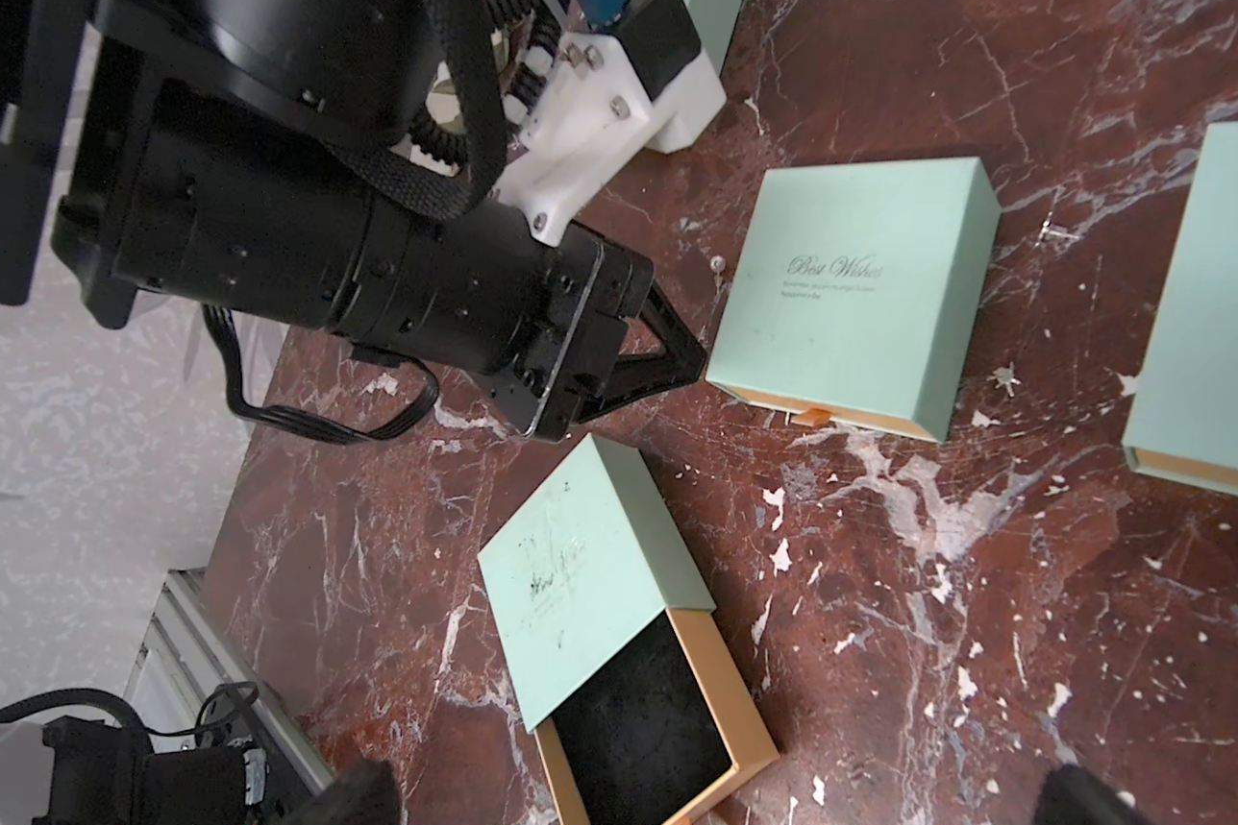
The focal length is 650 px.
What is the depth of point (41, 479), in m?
0.586
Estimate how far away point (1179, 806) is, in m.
0.184
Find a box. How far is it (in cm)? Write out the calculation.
Position in the image: (868, 246)
Opposite edges: (742, 254), (976, 312)
Size in pixels = √((976 - 742)² + (312 - 254)²) = 241 px
Physical size ≈ 9.5 cm
Distance = focal length × physical size / size in pixels = 650 × 9.5 / 241 = 25.6 cm
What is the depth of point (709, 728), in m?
0.252
